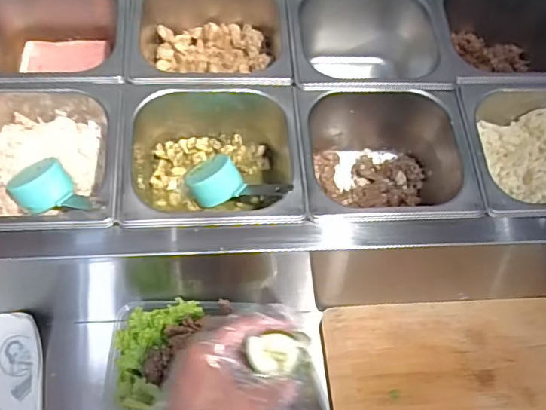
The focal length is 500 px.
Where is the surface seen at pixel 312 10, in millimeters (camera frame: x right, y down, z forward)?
(48, -229, 622)

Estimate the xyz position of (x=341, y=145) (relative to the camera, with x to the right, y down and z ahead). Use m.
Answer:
(0.084, -0.070, 0.616)

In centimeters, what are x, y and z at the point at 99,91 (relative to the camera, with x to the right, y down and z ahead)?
(-17.4, -11.2, 51.9)

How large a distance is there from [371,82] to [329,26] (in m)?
0.132

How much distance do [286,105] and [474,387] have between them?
0.365 m

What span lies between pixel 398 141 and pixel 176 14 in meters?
0.309

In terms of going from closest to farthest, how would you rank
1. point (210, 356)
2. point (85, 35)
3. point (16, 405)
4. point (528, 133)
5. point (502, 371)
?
point (210, 356) < point (16, 405) < point (502, 371) < point (528, 133) < point (85, 35)

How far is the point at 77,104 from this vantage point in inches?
21.00

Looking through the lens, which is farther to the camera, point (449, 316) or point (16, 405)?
point (449, 316)

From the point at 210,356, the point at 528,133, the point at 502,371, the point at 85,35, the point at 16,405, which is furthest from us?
the point at 85,35

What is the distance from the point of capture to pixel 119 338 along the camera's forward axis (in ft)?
1.602

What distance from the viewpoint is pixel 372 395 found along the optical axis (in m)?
0.510

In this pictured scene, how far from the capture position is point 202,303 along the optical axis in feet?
1.695

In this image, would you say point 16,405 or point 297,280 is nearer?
point 16,405

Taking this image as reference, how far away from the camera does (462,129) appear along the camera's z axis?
53.2 cm

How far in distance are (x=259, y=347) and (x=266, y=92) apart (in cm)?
27.4

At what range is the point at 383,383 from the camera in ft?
1.694

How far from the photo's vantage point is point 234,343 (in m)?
0.365

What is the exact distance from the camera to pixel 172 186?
567 mm

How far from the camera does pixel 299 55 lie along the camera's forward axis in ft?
1.835

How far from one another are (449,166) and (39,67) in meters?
0.494

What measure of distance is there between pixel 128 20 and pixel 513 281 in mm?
556

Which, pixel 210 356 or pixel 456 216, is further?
pixel 456 216
